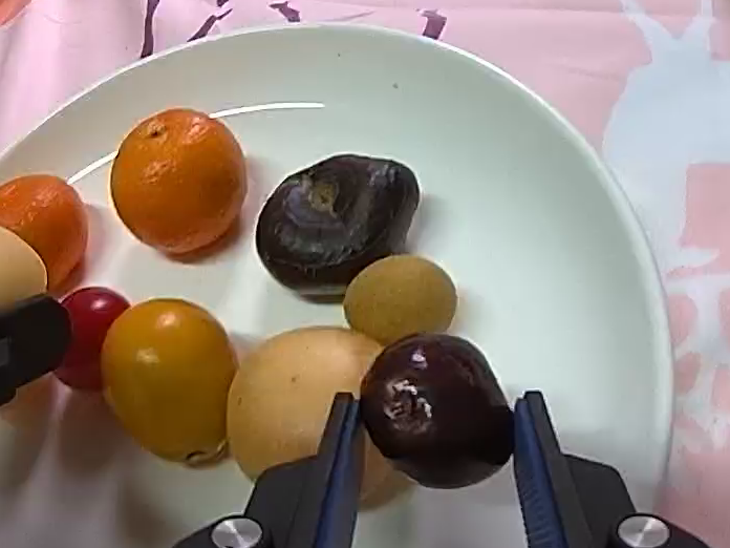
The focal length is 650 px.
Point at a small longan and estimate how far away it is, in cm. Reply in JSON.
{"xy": [400, 298], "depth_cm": 16.1}
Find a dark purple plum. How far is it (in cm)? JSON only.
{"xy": [439, 408], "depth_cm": 11.5}
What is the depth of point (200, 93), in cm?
23.0
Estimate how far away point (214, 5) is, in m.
0.30
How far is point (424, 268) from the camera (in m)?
0.17
